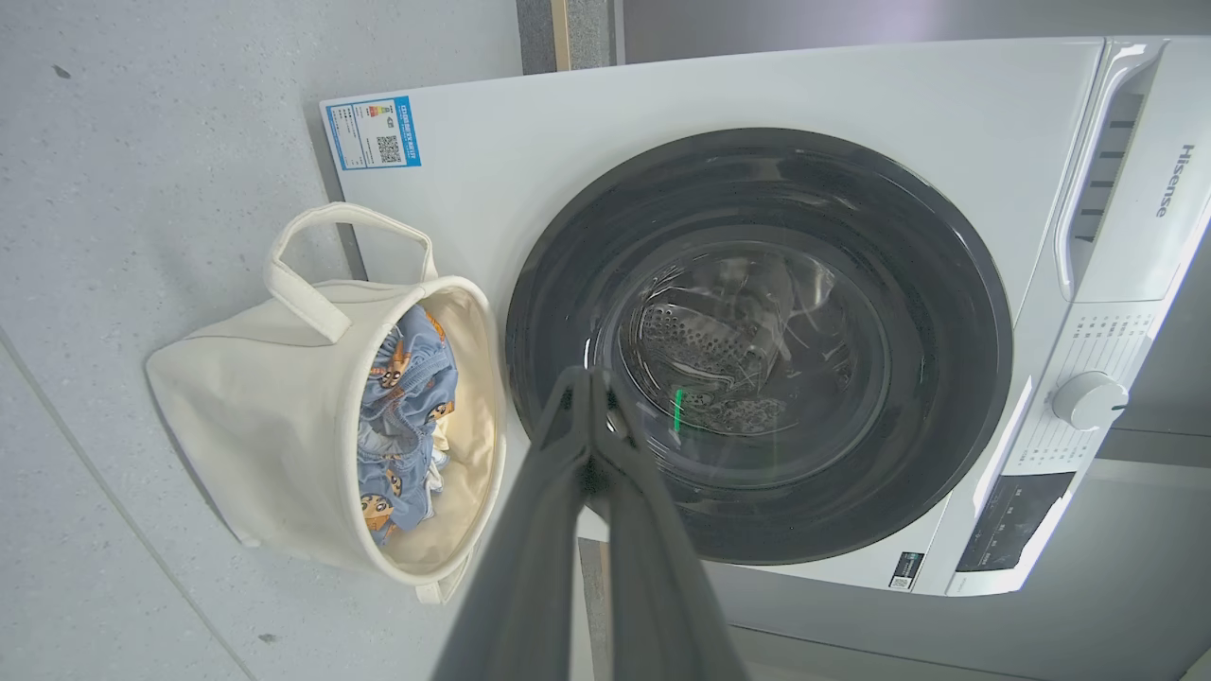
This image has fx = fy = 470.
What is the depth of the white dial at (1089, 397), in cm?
44.1
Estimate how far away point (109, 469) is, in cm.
33.4
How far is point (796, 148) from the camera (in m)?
0.358
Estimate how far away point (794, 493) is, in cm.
53.3
